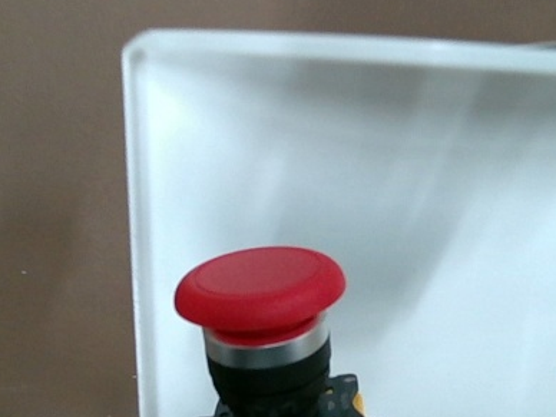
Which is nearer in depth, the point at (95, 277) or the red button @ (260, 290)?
The red button @ (260, 290) sits closer.
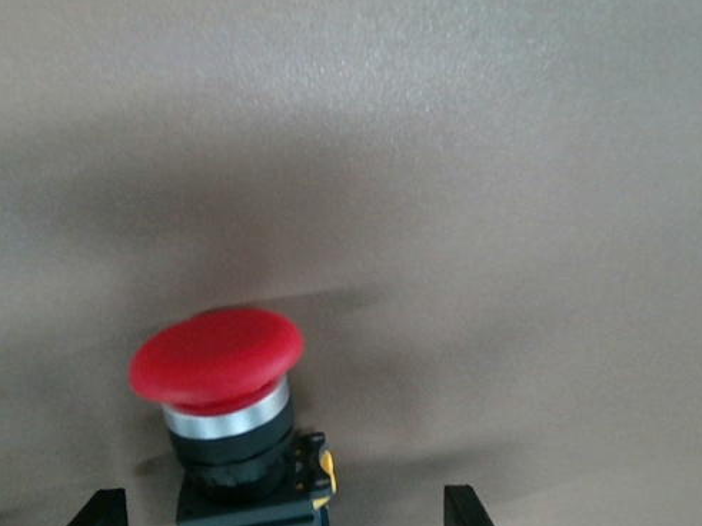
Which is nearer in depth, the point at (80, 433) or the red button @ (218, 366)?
The red button @ (218, 366) sits closer.
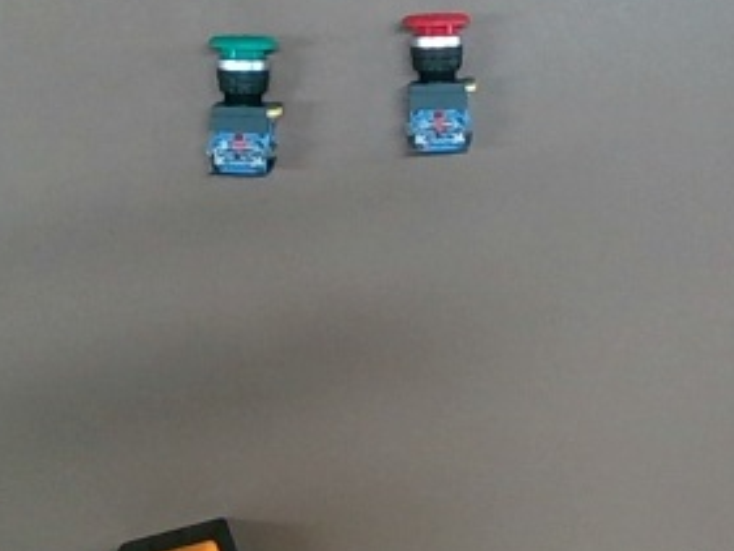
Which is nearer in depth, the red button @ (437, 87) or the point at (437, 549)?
The red button @ (437, 87) sits closer.
